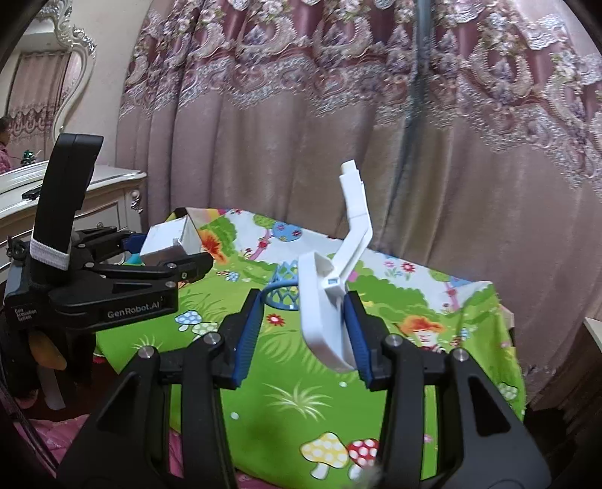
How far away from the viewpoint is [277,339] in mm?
390

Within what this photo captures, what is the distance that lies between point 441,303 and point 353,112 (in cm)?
58.5

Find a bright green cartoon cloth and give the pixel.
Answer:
(301,399)

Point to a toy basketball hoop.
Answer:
[323, 312]

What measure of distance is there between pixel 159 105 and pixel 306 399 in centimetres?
97.7

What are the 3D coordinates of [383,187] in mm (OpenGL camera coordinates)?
(215, 128, -598)

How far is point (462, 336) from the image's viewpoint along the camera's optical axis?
39.7cm

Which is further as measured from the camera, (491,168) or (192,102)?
(192,102)

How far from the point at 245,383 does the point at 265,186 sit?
2.002 feet

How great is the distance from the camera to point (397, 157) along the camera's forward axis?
564mm

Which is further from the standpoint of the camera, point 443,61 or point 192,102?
point 192,102

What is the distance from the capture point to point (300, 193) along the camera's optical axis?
70.7 centimetres

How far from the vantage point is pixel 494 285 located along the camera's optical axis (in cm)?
53.9

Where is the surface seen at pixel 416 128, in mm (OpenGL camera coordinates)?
(307, 289, -532)

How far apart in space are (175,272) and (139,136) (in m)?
0.99

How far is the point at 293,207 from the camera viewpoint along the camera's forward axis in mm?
738

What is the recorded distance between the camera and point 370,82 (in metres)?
0.55

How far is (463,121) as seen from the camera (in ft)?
1.57
